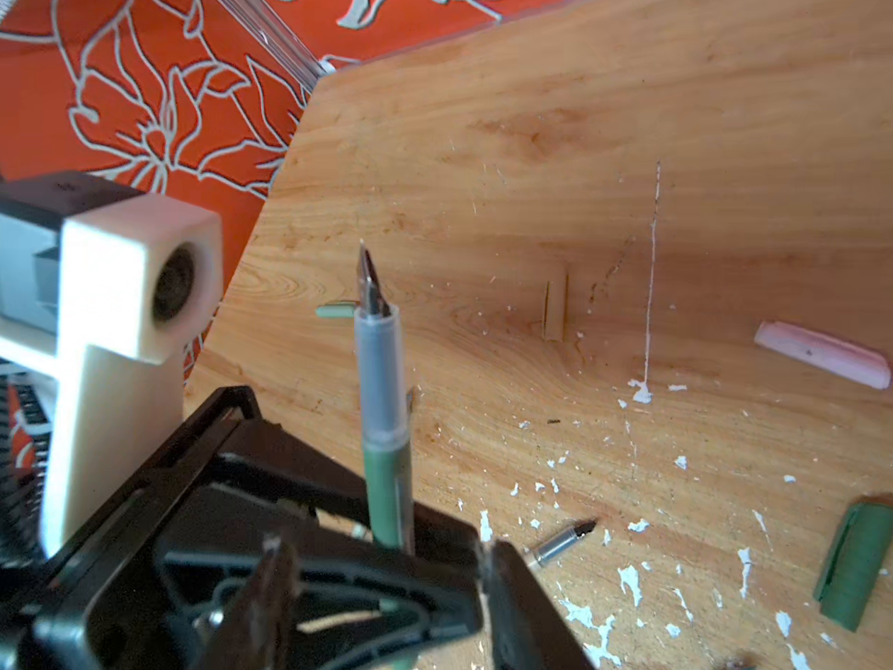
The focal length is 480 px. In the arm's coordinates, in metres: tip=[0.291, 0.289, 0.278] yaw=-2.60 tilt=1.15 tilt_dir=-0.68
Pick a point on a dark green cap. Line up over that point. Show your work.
Dark green cap: pixel (865, 532)
Spot straight below the gripper: (473, 576)
Gap right in the image ≈ 0.095 m
Gap up in the image ≈ 0.022 m
Image right, in the arm's axes = (cos(yaw), sin(yaw)) = (cos(-2.60), sin(-2.60)) = (-0.857, -0.516)
Image up, in the arm's axes = (-sin(yaw), cos(yaw)) = (0.516, -0.857)
Move = gap right * image right + gap up * image up = 0.095 * (-0.857, -0.516) + 0.022 * (0.516, -0.857) = (-0.070, -0.068) m
Target = tip + move = (0.291, 0.289) + (-0.070, -0.068) = (0.221, 0.221) m
Length of the move = sqrt((-0.070)^2 + (-0.068)^2) = 0.098 m
Lined up before moving (within 0.02 m)? 0.098 >= 0.02, so no
